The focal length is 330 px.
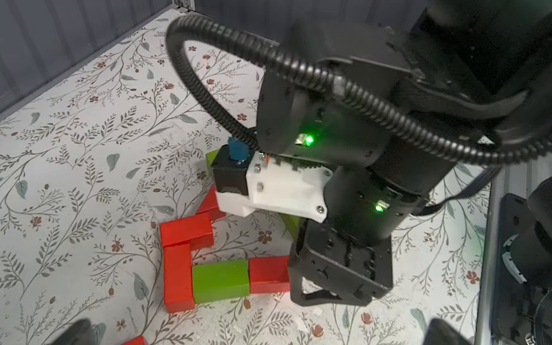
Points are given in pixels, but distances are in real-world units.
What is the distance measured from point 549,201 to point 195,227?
0.373 metres

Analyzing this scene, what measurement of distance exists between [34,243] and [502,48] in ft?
1.584

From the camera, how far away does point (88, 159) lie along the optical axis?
0.475 metres

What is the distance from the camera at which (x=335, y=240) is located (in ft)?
0.792

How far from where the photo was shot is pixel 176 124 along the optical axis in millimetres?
530

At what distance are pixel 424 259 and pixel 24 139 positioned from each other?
1.921ft

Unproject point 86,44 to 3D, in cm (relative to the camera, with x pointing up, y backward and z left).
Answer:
(23.9, -63.1, 37.9)

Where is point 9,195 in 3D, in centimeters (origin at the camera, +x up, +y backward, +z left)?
(-2.7, -43.1, 35.7)

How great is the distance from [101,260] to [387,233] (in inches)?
12.91

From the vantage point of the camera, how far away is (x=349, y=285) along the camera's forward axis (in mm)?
241

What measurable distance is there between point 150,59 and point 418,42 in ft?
1.840

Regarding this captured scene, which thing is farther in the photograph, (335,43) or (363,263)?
(363,263)

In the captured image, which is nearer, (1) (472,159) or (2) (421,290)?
(1) (472,159)

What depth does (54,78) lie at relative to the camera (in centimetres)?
59.9

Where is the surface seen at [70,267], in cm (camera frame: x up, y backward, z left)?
(-10.3, -38.6, 24.0)

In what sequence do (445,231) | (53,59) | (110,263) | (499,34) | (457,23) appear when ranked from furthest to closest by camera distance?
(53,59) > (445,231) > (110,263) > (457,23) > (499,34)

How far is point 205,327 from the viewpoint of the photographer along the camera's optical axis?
366 mm

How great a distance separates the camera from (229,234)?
1.415ft

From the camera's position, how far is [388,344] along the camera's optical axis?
0.373 m

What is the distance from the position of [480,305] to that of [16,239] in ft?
1.809

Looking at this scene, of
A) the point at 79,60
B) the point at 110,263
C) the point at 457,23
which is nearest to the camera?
the point at 457,23

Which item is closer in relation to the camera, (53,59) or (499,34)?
(499,34)

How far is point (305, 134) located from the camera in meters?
0.167
